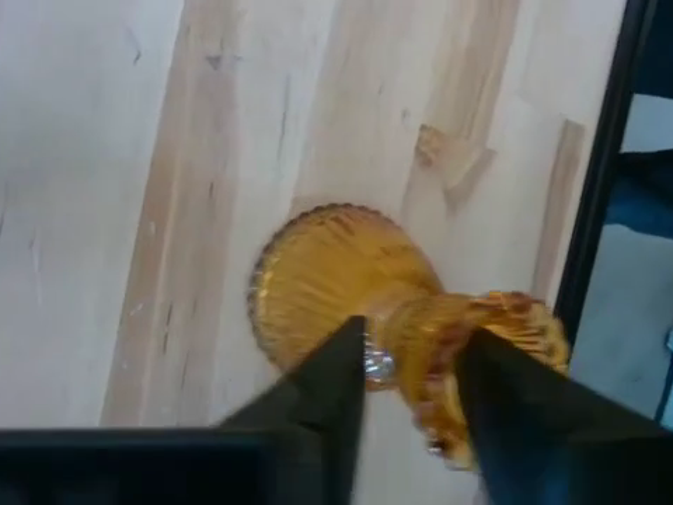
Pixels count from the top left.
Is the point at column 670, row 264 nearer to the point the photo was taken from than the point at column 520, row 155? No.
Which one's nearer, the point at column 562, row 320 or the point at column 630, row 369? Should be the point at column 562, row 320.
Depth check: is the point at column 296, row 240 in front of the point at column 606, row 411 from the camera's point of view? No.
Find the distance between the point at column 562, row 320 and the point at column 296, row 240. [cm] Somewhere around 14.6 cm.
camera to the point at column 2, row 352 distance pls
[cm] 13.8 cm.
